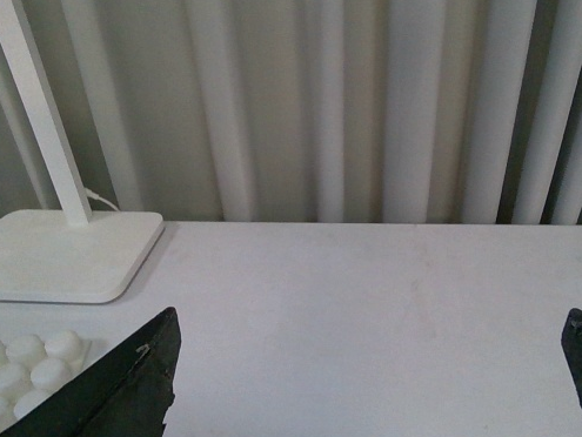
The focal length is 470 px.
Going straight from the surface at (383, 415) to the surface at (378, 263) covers 8.0 inches.
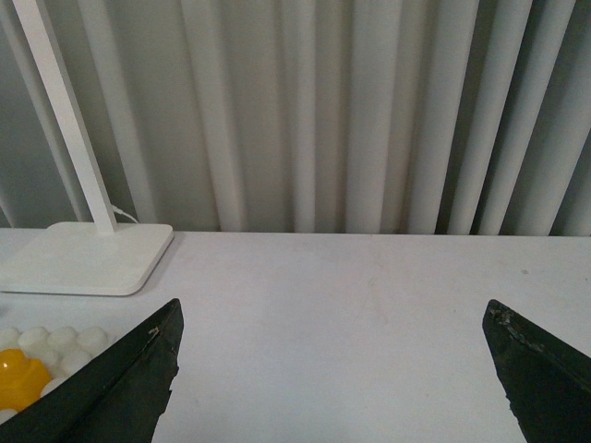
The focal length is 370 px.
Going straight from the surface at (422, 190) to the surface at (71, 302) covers 21.0 inches.
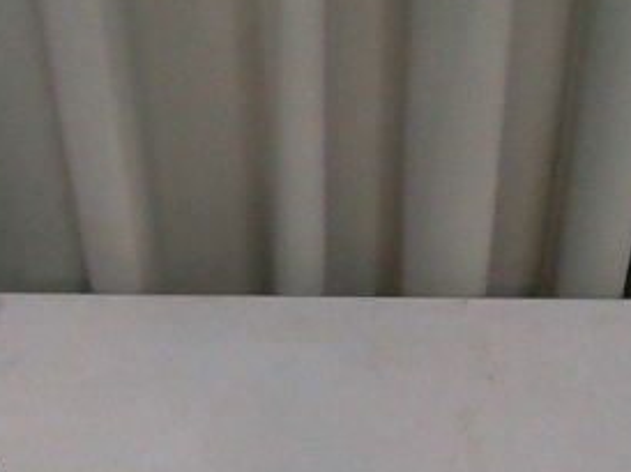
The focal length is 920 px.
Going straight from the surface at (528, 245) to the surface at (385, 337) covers 5.9 inches.
